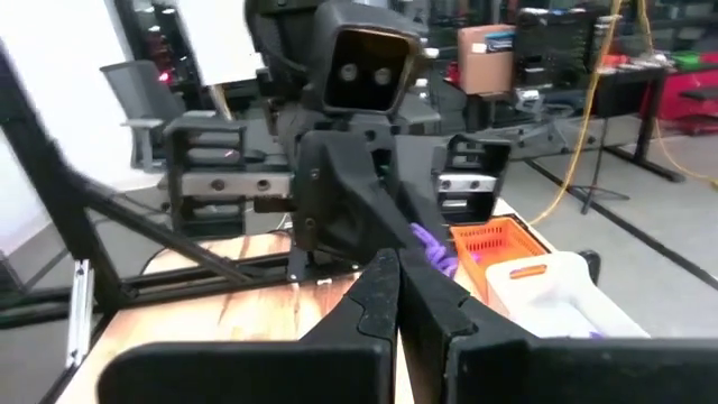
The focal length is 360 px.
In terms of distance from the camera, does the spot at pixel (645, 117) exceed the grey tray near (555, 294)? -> Yes
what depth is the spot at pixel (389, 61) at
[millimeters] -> 184
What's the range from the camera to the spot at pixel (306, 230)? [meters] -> 0.173
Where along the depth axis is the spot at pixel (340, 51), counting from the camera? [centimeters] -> 17.5
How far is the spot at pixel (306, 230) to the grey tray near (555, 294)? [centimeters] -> 47.0
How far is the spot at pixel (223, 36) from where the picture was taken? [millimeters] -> 2678
